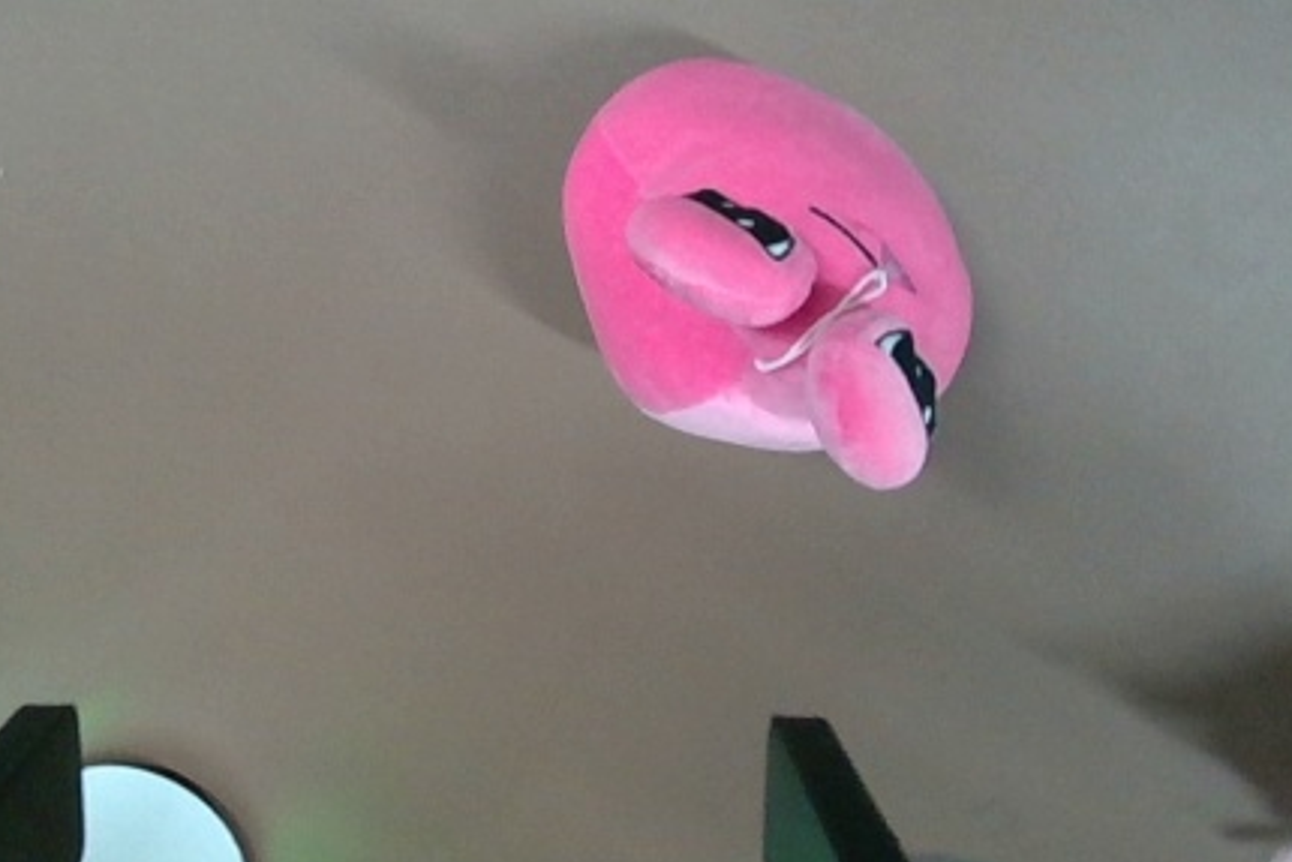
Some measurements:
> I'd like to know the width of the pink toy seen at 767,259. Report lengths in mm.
170mm
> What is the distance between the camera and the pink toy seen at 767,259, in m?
0.369m
